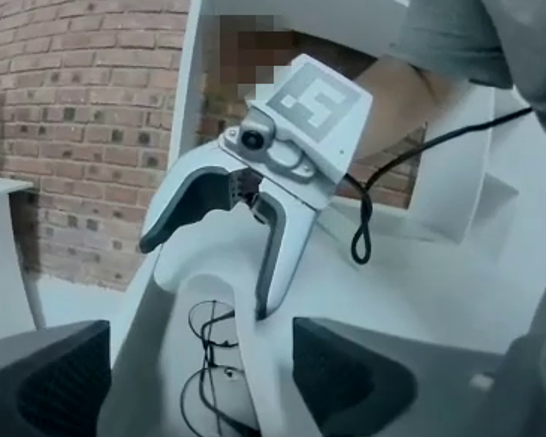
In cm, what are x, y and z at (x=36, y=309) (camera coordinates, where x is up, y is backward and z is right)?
(-38.4, -54.0, -89.8)

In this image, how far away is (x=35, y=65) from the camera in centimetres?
36.8

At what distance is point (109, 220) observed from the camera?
598 mm

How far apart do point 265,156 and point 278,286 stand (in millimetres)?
98

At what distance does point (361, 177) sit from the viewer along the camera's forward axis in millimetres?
756

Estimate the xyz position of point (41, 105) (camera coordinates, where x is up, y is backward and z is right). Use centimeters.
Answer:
(37.1, -41.8, -70.2)

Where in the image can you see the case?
(177, 328)

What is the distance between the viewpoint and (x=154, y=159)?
0.584m

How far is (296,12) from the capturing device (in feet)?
1.423

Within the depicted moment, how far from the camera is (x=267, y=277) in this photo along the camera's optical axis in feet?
0.525

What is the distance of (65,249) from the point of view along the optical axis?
577mm

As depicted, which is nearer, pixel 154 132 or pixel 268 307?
pixel 268 307

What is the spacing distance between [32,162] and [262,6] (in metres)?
0.842

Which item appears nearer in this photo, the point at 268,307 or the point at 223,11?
the point at 268,307

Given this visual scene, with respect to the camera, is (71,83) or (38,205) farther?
(38,205)

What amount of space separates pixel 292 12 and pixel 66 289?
3.806 ft

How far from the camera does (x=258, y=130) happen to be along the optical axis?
160 millimetres

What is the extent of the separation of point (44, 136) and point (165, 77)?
45.1 centimetres
